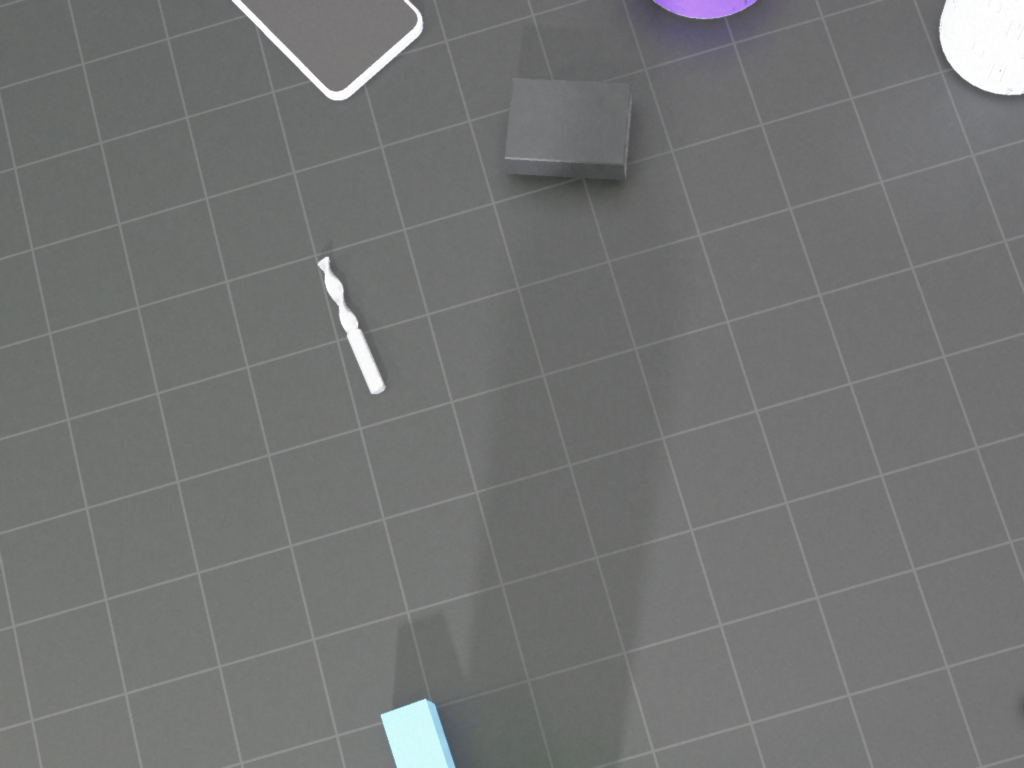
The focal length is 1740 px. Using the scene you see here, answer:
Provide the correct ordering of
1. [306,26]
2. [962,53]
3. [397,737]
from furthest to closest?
[306,26] > [962,53] > [397,737]

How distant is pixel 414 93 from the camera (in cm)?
96.8

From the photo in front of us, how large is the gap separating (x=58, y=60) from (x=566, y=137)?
30.1cm

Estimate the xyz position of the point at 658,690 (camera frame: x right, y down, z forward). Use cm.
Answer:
(7.4, 15.4, 87.3)

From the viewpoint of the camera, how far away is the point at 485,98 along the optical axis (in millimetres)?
963

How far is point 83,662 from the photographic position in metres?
0.904

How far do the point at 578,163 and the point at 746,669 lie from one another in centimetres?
27.9

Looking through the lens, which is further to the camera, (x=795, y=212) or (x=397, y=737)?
(x=795, y=212)

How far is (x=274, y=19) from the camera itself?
3.209ft

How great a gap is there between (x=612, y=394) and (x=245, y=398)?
19.7 cm

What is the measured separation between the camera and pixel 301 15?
3.206 ft

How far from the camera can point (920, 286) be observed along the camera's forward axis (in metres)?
0.914

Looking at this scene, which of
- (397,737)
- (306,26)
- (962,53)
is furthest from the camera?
(306,26)

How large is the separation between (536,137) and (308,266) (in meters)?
0.143

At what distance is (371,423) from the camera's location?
3.025 ft

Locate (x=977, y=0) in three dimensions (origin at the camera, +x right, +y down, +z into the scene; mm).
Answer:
(231, -190, 862)

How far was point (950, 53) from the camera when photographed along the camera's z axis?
3.053ft

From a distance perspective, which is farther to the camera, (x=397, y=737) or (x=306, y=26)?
(x=306, y=26)

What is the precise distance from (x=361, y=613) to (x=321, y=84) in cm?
29.5

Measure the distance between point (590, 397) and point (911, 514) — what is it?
0.175 metres

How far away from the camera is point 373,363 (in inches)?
36.35

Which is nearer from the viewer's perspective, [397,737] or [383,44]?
[397,737]

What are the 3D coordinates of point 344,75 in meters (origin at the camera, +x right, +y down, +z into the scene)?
(-0.093, -0.172, 0.966)
